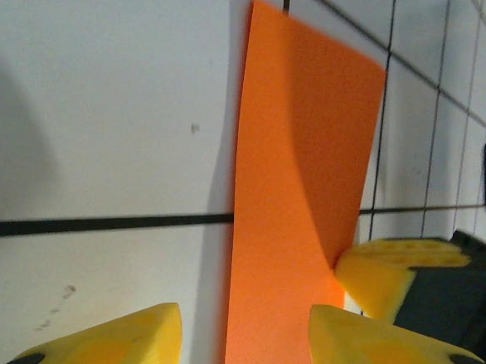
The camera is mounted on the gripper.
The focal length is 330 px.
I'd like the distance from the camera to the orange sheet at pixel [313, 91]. It's about 15.1 cm away.
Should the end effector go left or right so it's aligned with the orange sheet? I'd say right.
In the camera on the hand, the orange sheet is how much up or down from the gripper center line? Looks like 5.0 cm up.
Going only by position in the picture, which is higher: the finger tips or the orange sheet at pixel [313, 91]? In the picture, the orange sheet at pixel [313, 91] appears higher than the finger tips.
